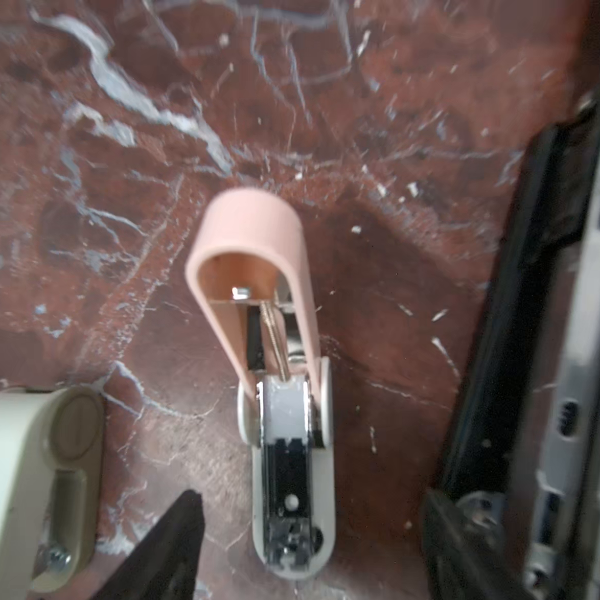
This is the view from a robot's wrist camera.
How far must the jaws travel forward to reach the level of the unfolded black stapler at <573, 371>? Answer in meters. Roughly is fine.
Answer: 0.01 metres
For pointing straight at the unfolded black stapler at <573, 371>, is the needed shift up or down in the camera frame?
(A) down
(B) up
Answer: B
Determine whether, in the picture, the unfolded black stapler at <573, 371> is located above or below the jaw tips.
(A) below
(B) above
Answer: B
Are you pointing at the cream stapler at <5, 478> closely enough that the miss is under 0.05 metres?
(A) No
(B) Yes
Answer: A
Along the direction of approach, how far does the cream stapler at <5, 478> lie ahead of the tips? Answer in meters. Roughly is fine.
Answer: 0.01 metres
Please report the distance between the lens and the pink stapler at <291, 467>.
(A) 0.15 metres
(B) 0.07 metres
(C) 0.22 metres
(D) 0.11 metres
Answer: D
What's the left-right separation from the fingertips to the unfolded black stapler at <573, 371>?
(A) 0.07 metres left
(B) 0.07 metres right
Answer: B
